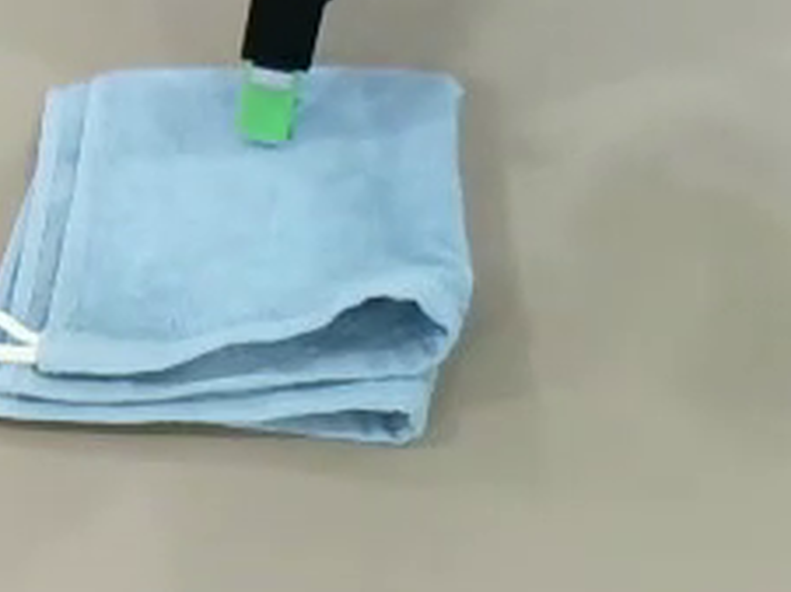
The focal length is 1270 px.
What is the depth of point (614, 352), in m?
0.49
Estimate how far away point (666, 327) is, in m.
0.50
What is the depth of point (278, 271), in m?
0.50
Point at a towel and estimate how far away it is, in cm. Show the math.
Location: (194, 278)
Edge pixels: (14, 233), (468, 261)
Apparent size = sqrt((468 - 14)^2 + (261 - 233)^2) = 455 px
Actual size: about 18.7 cm
Distance = focal length * actual size / apparent size = 1270 * 18.7 / 455 = 52.2 cm
